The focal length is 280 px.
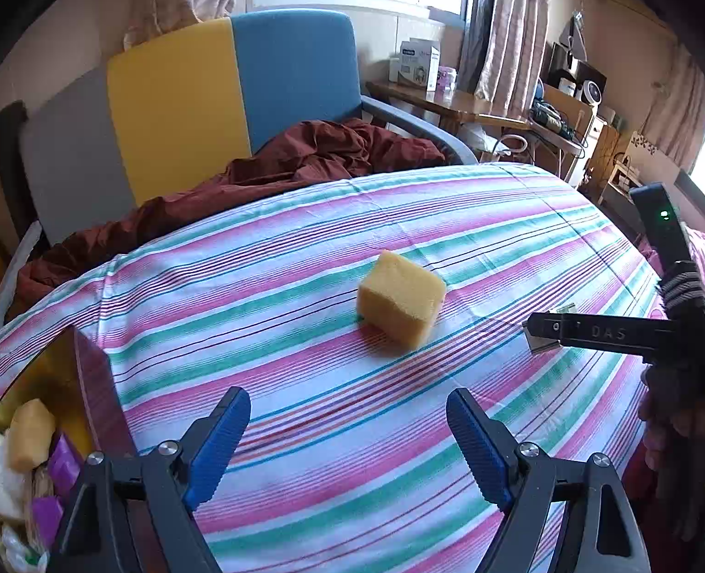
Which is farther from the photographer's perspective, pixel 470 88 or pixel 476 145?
pixel 470 88

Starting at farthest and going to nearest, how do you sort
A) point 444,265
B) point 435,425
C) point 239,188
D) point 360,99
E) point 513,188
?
point 360,99
point 513,188
point 239,188
point 444,265
point 435,425

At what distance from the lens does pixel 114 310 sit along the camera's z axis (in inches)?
8.89

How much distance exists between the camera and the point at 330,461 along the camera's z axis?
159mm

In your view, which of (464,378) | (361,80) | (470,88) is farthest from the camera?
(470,88)

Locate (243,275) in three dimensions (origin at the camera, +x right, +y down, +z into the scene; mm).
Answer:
(-106, -12, 261)

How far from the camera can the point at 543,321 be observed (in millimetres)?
176

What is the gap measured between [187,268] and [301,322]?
145mm

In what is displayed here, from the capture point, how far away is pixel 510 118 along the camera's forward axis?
83.2 cm

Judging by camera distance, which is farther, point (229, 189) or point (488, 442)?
point (229, 189)

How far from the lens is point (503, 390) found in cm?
19.7

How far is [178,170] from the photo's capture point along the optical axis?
65.5cm

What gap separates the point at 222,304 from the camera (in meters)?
0.24

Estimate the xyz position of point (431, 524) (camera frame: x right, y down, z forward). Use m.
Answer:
(0.053, 0.152, 0.129)

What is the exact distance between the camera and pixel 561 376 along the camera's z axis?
0.20 meters

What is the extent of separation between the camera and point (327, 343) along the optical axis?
0.722 ft

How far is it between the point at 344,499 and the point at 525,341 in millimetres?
208

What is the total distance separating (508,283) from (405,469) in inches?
8.75

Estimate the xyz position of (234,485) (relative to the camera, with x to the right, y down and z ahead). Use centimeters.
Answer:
(-7.8, 12.9, 14.0)

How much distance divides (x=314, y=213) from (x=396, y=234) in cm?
10.1

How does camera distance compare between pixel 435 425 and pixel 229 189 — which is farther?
pixel 229 189

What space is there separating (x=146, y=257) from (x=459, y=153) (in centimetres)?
63.1

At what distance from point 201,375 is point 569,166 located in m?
2.29
